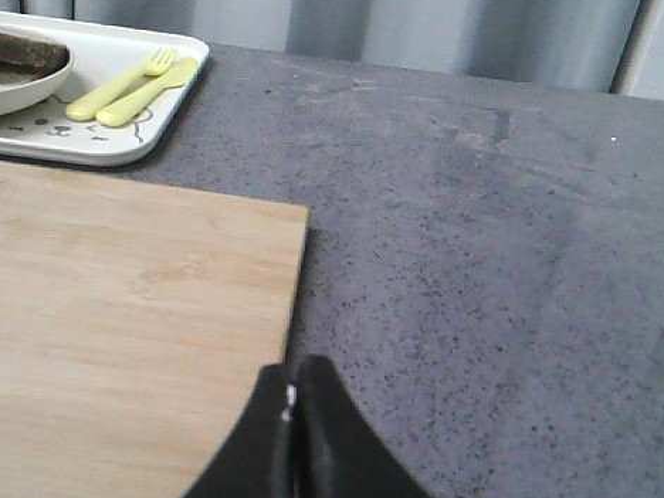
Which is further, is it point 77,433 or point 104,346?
point 104,346

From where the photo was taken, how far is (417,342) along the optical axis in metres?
0.339

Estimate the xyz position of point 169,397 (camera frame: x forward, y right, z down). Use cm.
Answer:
(26.4, -6.2, 5.6)

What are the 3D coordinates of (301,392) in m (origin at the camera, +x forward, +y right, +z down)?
(0.100, -0.004, 0.020)

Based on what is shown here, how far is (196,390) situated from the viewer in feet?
0.883

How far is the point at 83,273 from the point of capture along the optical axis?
1.056ft

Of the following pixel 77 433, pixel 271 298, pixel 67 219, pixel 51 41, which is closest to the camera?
pixel 77 433

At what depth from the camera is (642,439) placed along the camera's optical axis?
30.8cm

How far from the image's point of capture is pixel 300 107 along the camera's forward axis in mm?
577

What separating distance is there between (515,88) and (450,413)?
45.7cm

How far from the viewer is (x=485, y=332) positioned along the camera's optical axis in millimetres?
353

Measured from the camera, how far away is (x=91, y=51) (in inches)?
24.11

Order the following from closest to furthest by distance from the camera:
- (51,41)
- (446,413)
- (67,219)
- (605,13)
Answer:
1. (446,413)
2. (67,219)
3. (51,41)
4. (605,13)

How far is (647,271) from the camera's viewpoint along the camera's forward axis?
1.391 feet

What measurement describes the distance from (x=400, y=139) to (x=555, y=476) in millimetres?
315

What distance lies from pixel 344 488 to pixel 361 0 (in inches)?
27.46

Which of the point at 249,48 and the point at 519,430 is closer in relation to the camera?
the point at 519,430

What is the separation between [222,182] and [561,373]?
0.234m

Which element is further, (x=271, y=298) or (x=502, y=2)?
(x=502, y=2)

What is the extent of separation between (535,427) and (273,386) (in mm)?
228

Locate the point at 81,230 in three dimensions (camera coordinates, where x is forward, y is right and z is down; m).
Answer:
(0.350, -0.128, -0.009)

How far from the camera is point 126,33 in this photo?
0.644 m
